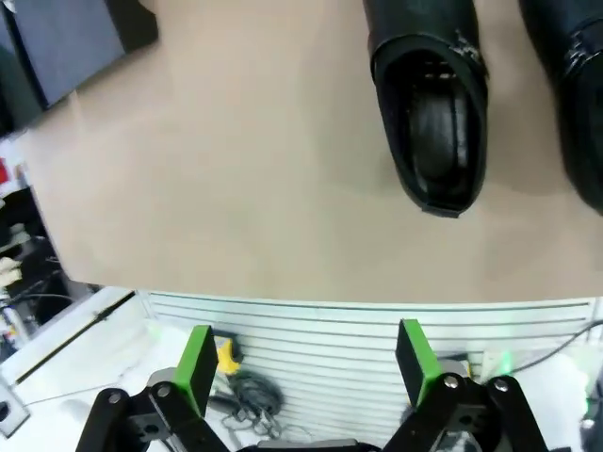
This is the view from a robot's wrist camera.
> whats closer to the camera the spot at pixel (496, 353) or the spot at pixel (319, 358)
The spot at pixel (496, 353).
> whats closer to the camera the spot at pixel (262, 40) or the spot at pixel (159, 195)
The spot at pixel (262, 40).
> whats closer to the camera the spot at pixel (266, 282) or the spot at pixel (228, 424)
The spot at pixel (266, 282).
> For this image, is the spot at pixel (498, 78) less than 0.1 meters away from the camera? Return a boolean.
False
